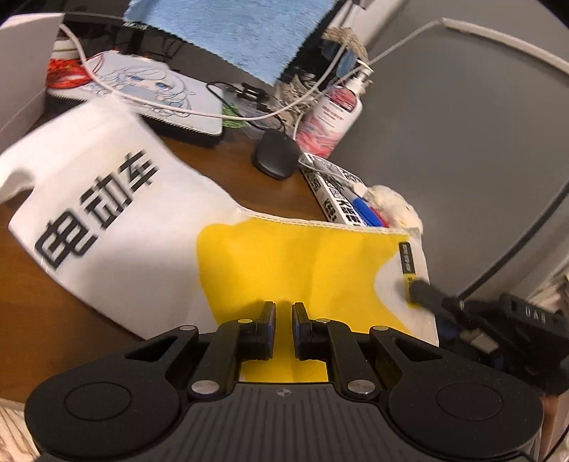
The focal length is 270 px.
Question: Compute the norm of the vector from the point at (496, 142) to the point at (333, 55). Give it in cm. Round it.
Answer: 35 cm

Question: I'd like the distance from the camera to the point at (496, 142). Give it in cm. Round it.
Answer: 26 cm

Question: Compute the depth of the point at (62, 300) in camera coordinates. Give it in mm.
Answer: 99 mm

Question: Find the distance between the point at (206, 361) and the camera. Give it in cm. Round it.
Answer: 7 cm

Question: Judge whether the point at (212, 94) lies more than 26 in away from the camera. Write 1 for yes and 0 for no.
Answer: 0

